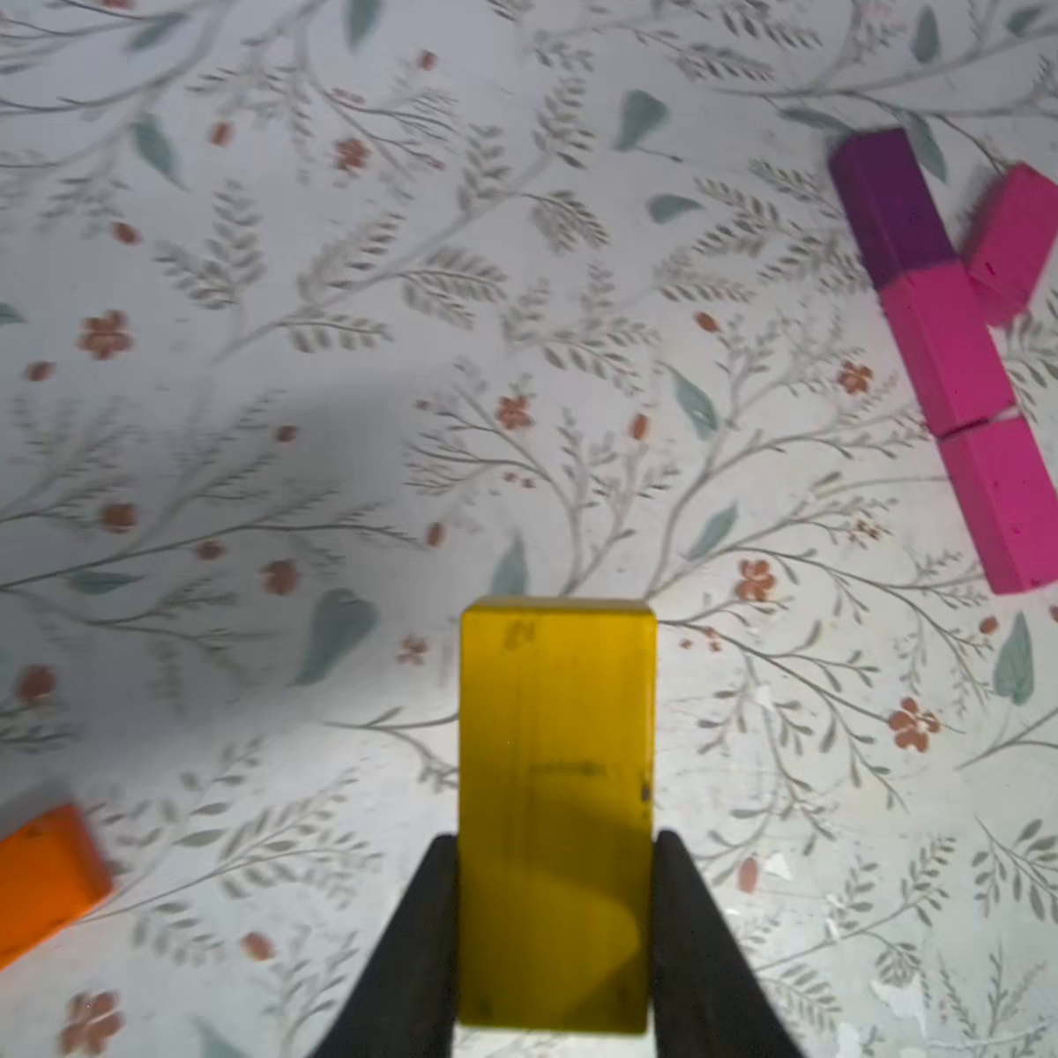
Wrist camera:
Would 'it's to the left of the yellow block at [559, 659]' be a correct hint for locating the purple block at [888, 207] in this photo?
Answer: No.
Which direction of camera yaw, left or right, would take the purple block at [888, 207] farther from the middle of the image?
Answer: Left.
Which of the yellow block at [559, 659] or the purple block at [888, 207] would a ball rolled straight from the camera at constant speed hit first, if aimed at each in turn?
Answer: The yellow block.
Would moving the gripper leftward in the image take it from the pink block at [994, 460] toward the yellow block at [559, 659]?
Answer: Yes.
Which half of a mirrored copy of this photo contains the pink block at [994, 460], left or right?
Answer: Left.
